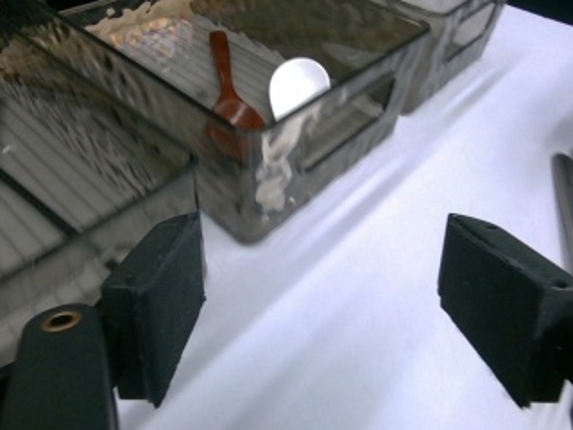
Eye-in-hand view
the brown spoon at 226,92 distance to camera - 28.3 centimeters
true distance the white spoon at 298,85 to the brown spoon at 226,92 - 5.2 centimeters
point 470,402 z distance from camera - 16.5 centimeters
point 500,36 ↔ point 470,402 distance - 37.1 centimeters
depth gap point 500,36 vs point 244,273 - 19.1 centimeters
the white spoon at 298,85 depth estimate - 27.9 centimeters
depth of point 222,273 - 19.8 centimeters
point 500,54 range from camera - 36.7 centimeters
